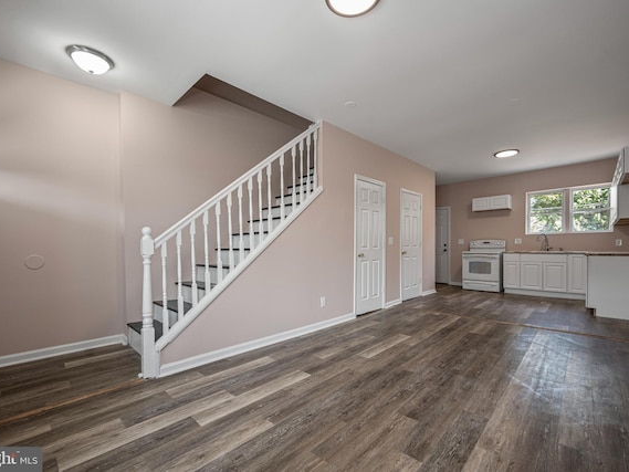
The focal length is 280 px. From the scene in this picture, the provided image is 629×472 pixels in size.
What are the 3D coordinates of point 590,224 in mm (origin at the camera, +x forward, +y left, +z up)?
(5700, -5700, 228)

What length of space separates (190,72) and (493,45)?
2.80m

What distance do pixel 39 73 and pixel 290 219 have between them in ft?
9.57

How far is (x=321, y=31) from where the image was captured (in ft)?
7.42

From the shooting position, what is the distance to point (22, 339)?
9.12 feet

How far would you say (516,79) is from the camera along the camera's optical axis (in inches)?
112

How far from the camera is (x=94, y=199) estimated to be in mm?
3171

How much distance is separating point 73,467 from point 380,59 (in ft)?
11.6

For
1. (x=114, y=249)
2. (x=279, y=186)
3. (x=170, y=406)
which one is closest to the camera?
(x=170, y=406)

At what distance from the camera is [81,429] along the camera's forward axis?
1753 mm

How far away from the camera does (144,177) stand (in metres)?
3.30

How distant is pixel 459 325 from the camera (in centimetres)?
380

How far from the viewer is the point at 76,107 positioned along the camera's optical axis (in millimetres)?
3079

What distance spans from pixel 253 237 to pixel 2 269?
7.62 ft

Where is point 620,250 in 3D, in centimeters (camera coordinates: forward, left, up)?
(533, -592, -28)

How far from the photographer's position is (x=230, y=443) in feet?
5.27

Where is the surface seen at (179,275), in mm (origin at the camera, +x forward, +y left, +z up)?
(2515, 1191, -352)

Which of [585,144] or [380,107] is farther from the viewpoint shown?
[585,144]

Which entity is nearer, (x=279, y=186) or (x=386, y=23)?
(x=386, y=23)

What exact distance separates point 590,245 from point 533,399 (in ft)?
18.2

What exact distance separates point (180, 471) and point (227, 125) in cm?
383

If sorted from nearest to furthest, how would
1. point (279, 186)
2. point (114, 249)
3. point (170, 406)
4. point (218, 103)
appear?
point (170, 406), point (114, 249), point (218, 103), point (279, 186)

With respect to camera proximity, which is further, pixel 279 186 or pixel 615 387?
pixel 279 186
